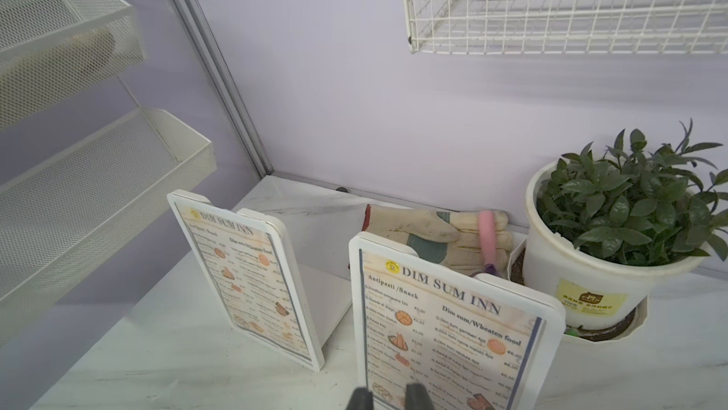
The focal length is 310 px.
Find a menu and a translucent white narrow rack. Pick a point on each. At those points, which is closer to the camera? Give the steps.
Menu: at (447, 338), depth ≈ 25.5 cm
Translucent white narrow rack: at (28, 240), depth ≈ 40.8 cm
Compare the depths: 25.5 < 40.8
Closer to the camera: menu
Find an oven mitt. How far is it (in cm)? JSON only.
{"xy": [441, 234], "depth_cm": 49.8}
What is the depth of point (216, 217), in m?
0.317
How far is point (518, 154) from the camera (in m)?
0.454
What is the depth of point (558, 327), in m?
0.196
